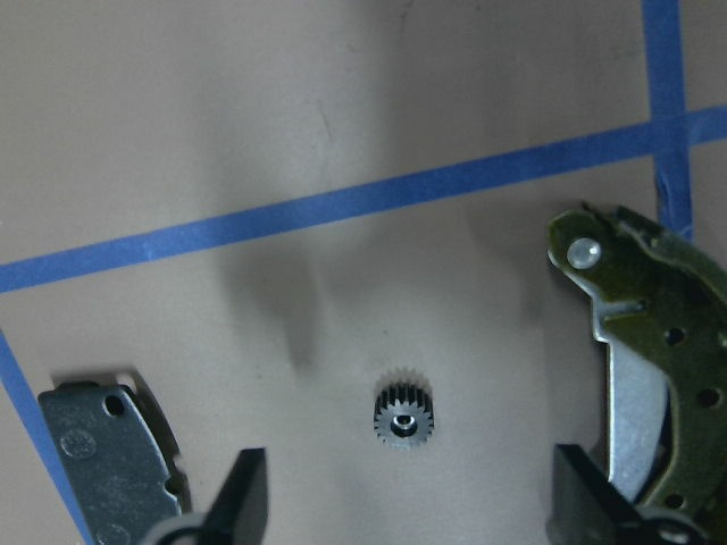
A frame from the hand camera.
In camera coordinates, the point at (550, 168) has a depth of 165mm.
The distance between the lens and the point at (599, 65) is 154mm.
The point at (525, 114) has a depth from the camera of 160mm.
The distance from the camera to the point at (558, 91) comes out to 157mm.
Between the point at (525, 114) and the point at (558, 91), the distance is 11mm.
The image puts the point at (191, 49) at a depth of 159mm.
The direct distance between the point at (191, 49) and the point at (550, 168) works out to 116mm.
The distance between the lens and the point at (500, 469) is 203mm.
